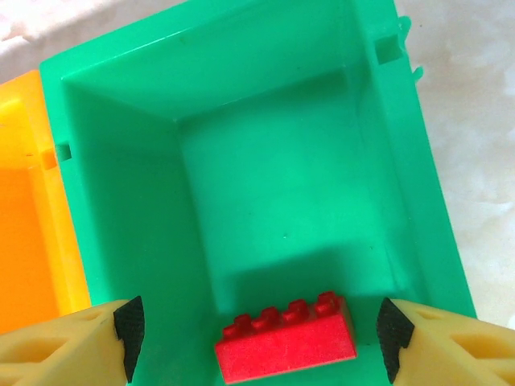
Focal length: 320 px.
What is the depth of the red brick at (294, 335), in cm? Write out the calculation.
Real size: about 6.4 cm
Edge pixels: (217, 353), (348, 323)
Apparent size = sqrt((348 - 217)^2 + (353 - 323)^2) = 134 px
Depth = focal length * real size / apparent size = 320 * 6.4 / 134 = 15.3 cm
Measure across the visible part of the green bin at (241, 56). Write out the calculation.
Real size: about 11.9 cm
Edge pixels: (77, 240), (433, 160)
Apparent size = sqrt((433 - 77)^2 + (240 - 160)^2) = 365 px
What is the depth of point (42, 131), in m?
0.120
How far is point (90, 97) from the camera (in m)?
0.126
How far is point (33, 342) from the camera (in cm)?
7.0
